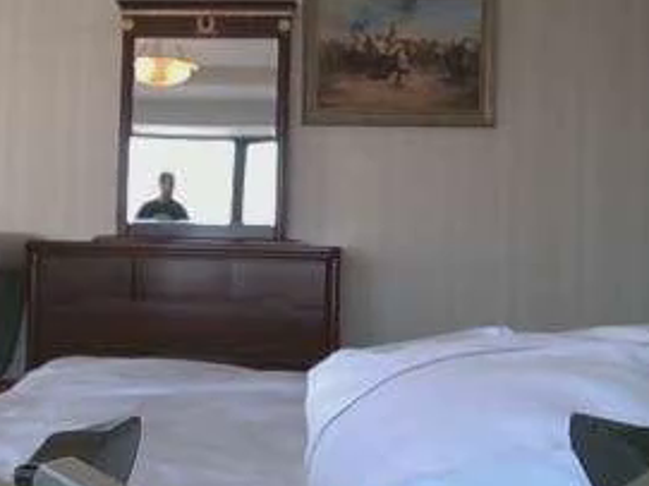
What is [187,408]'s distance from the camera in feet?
4.68

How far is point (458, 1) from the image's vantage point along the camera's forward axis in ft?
12.70

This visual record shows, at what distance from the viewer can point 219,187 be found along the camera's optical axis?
3871 mm

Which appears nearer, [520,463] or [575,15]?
[520,463]

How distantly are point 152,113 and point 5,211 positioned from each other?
74.5 cm

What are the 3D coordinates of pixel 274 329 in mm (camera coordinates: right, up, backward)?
(-183, -309, -3413)

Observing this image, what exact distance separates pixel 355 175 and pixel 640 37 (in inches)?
51.02

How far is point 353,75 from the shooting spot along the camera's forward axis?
3.88 m

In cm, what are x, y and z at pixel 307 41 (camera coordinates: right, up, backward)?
(-7.1, 83.2, -388.4)

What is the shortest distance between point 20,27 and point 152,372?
2641mm

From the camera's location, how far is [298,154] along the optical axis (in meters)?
3.90

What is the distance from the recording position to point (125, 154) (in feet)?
12.68

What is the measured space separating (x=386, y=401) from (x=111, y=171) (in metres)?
3.37

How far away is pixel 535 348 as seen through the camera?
0.70 m

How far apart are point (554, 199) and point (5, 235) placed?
2.14m

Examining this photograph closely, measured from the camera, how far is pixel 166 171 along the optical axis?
12.708 feet

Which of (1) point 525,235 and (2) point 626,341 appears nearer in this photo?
(2) point 626,341

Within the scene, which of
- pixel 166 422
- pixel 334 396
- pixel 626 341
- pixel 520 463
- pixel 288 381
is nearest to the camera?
pixel 520 463

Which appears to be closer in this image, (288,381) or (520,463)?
(520,463)

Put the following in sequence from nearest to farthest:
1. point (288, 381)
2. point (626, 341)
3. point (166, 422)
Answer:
point (626, 341), point (166, 422), point (288, 381)

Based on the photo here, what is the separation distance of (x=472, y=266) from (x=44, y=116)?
6.195 ft

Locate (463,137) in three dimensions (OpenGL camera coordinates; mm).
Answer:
(567, 434, -3878)

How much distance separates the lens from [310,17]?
152.88 inches
